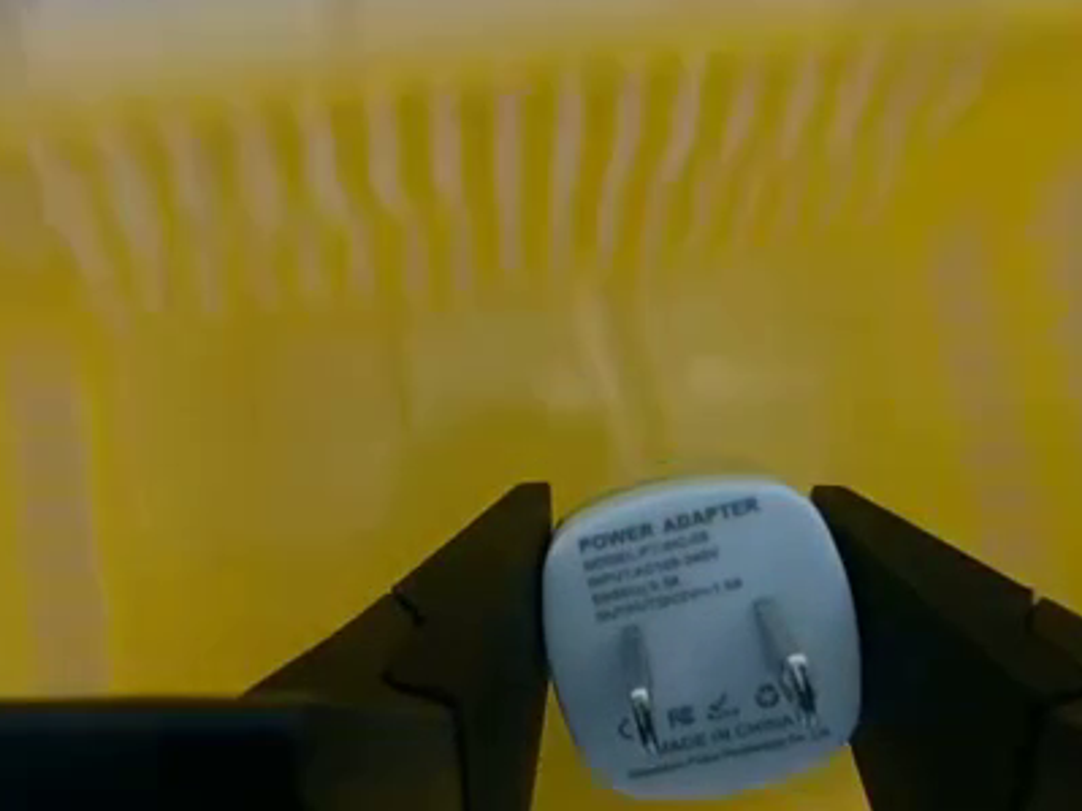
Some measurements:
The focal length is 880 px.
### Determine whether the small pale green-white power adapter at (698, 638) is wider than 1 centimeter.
yes

